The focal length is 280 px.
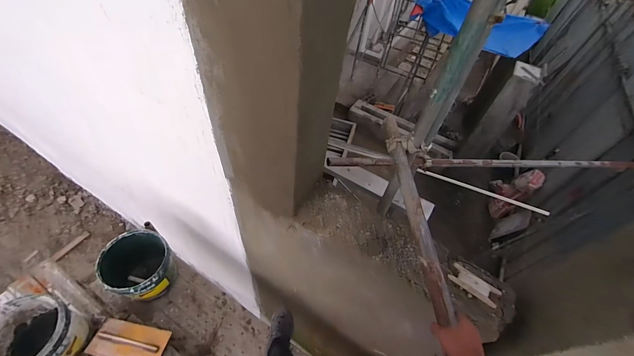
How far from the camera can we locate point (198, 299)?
152.2 centimetres

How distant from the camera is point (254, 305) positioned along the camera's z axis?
103.09 inches

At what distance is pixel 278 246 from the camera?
51.10 inches

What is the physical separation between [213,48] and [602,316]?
43.46 inches

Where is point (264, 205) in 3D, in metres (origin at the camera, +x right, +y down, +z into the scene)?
(-0.195, 0.102, 1.030)

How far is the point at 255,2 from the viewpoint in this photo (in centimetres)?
52.7

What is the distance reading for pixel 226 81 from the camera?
27.85 inches

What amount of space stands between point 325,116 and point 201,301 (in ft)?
4.225

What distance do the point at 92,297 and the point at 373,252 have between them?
1542 millimetres

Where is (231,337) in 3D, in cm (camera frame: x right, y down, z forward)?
(-44.0, 82.5, 142.6)

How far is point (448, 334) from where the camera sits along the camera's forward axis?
0.622m

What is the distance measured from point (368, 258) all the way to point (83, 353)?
1347 mm

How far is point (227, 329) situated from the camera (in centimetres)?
144.2

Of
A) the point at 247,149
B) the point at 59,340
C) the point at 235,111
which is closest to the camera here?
the point at 235,111

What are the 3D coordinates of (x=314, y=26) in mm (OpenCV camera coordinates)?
(-6, -293, 533)

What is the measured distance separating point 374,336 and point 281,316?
47.8cm

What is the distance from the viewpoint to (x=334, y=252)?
98.3 cm

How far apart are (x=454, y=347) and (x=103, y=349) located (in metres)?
1.469

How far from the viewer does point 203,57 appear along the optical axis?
0.696m

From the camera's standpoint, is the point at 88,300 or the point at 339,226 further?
the point at 88,300

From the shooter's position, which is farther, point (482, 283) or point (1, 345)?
point (1, 345)

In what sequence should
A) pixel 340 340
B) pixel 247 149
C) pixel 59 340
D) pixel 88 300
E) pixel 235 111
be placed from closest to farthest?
1. pixel 235 111
2. pixel 247 149
3. pixel 59 340
4. pixel 88 300
5. pixel 340 340
